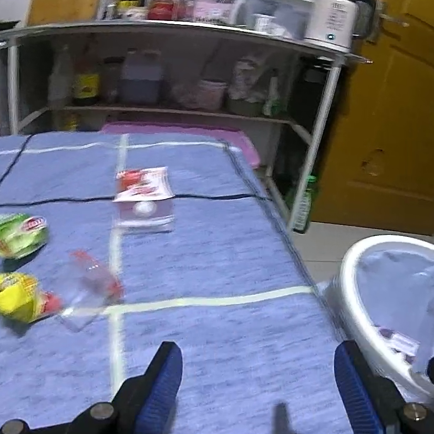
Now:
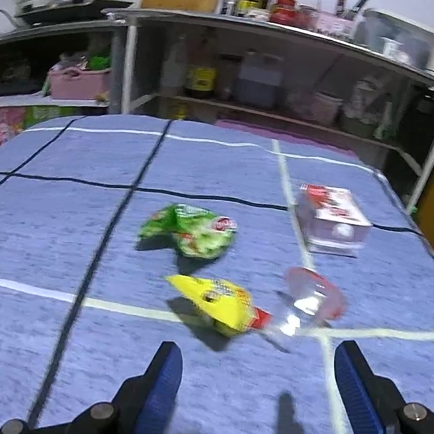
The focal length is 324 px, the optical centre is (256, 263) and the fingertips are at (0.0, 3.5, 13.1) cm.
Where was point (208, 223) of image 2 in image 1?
[19, 225]
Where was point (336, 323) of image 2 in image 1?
[128, 299]
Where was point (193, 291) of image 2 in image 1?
out of view
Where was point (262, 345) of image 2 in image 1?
[56, 327]
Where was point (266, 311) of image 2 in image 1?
[57, 296]
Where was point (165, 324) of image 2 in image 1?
out of view
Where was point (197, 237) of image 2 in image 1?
[9, 240]
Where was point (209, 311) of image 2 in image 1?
out of view
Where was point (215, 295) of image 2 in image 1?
[2, 286]
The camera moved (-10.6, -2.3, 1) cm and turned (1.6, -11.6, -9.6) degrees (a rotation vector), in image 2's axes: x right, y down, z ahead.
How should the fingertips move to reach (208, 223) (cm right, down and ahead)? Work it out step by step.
In image 1: (19, 225)
Lens distortion: too large to triangulate
Depth by eye ~ 23.8 cm
Right of the camera = (x - centre x) * depth / focal length = (208 - 256) * 23.8 / 324 = -3.5 cm
Down from the camera = (y - centre y) * depth / focal length = (223 - 263) * 23.8 / 324 = -2.9 cm
Offset = (right, down, depth) - fingertips = (-3.5, -2.9, 23.8) - (0.0, 3.5, 13.1) = (-3.5, -6.4, 10.7) cm
Between the fingers? no
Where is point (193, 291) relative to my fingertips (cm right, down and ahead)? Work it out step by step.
In image 1: out of view, so can't triangulate
Depth by eye ~ 18.0 cm
Right of the camera = (x - centre x) * depth / focal length = (193 - 256) * 18.0 / 324 = -3.5 cm
Down from the camera = (y - centre y) * depth / focal length = (291 - 263) * 18.0 / 324 = 1.6 cm
Offset = (right, down, depth) - fingertips = (-3.5, 1.6, 18.0) - (0.0, 3.5, 13.1) = (-3.5, -1.9, 4.9) cm
Between the fingers? no
